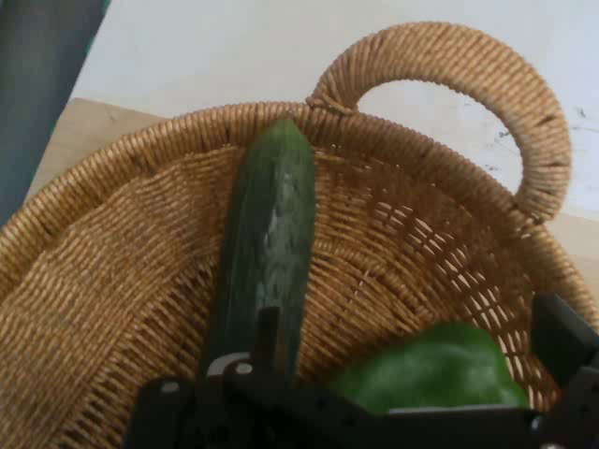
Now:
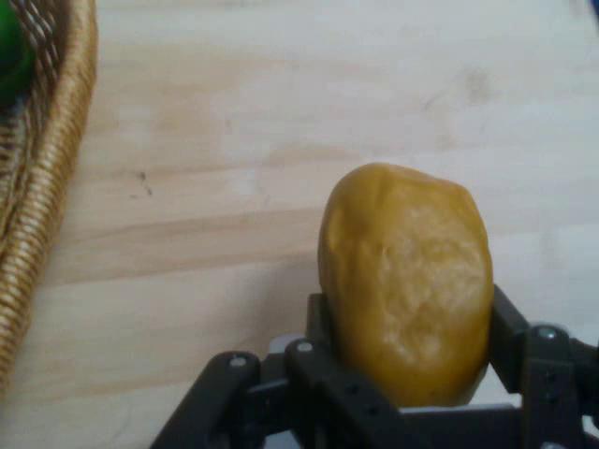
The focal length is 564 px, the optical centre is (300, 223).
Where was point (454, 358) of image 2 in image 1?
out of view
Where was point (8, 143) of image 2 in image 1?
out of view
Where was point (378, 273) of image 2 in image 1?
out of view
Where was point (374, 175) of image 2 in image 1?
out of view
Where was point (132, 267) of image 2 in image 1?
out of view
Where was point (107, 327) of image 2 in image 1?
out of view
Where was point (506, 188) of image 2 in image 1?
out of view
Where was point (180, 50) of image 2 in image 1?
out of view
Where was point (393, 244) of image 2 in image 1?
out of view
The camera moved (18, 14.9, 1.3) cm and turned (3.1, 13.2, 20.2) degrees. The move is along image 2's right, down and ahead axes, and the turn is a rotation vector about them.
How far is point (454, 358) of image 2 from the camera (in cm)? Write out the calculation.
In image 1: out of view, so can't triangulate
Estimated depth ≈ 14.6 cm
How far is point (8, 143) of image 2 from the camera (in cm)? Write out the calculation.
In image 1: out of view, so can't triangulate
Estimated depth ≈ 25.9 cm
